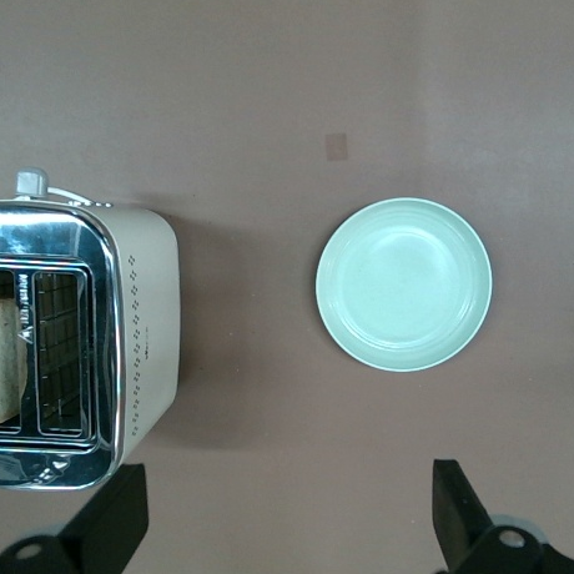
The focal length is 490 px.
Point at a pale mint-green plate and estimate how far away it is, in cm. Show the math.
Location: (403, 275)
Opposite edges: (316, 285), (491, 285)
Apparent size = 491 - 316 = 175 px
Actual size: about 19.8 cm
Depth = focal length * actual size / apparent size = 490 * 19.8 / 175 = 55.4 cm
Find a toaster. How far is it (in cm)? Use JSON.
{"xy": [87, 268], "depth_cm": 38.5}
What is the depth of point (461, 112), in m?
0.54
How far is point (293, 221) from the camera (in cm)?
55.9
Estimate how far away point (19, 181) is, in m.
0.42
